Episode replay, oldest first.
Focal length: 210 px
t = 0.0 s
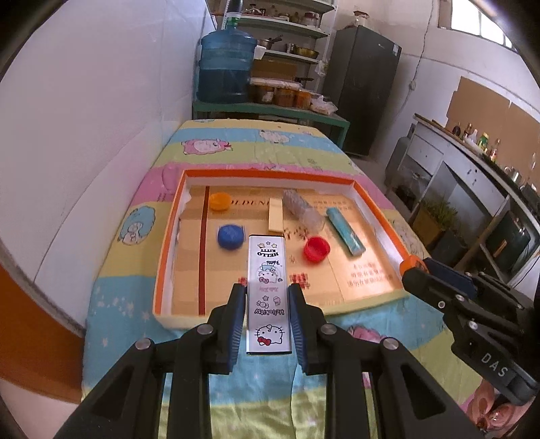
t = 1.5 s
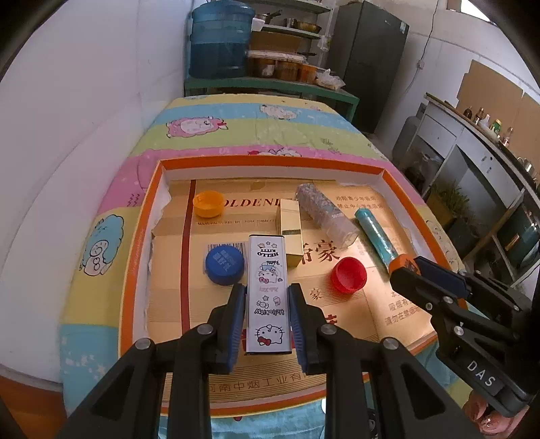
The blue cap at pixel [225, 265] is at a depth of 0.15m.
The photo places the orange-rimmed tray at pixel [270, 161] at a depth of 0.23m.
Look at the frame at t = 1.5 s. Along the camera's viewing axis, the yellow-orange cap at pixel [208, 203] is 0.19m out.
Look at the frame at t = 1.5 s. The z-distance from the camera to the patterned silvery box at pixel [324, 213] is 0.19m.
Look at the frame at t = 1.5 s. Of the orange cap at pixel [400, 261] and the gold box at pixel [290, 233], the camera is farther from the gold box.
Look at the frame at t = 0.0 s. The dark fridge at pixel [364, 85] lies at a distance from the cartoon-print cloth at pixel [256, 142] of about 1.86m.
